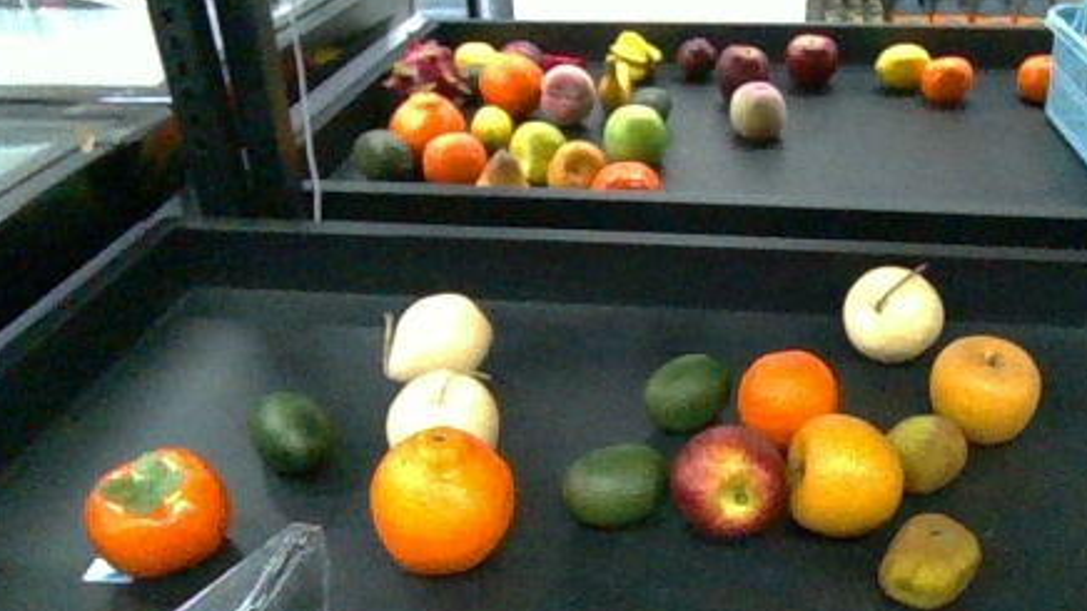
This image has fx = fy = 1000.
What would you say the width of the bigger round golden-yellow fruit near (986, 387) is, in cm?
Just about 8 centimeters.
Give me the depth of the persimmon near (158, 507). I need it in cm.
Close to 65 centimeters.
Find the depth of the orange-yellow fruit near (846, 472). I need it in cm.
That's 69 centimeters.
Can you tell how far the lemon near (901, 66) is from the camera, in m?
Approximately 1.58 meters.
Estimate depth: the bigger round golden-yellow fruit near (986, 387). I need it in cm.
I'd say 78 centimeters.
